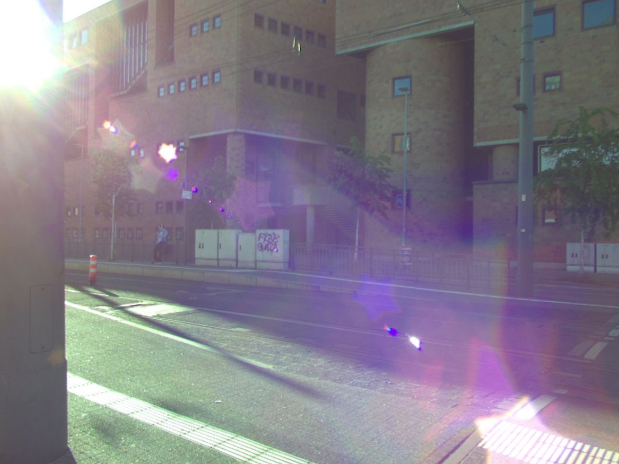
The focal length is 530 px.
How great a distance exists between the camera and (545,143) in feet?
94.5

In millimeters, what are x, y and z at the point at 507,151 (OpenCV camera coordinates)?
(10348, -4165, 29507)

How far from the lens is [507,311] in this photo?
1128 centimetres

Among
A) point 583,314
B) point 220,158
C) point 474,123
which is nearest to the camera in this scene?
point 583,314

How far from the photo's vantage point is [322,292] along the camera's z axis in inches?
541

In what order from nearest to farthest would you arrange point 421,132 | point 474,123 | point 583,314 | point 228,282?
point 583,314 < point 228,282 < point 421,132 < point 474,123

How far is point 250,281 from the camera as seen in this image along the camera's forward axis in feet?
48.9

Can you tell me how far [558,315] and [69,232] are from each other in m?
44.8

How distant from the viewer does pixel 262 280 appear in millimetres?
14856

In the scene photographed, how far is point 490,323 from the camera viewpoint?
376 inches

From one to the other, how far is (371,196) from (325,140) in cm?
1553

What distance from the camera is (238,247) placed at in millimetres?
18747

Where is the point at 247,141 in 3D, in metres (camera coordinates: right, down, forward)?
(-4.60, -6.41, 38.46)

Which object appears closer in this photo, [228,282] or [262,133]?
[228,282]

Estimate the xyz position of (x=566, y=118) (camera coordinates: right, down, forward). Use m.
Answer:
(12.58, -5.49, 27.92)

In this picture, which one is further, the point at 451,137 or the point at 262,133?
the point at 262,133

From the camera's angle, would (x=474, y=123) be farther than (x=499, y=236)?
Yes

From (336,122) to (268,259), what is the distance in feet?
85.0

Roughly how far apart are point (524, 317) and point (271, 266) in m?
9.12

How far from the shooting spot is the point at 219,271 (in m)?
18.4

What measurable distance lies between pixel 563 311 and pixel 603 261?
1729 cm

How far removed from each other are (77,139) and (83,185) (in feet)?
22.4

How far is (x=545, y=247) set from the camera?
2831 cm
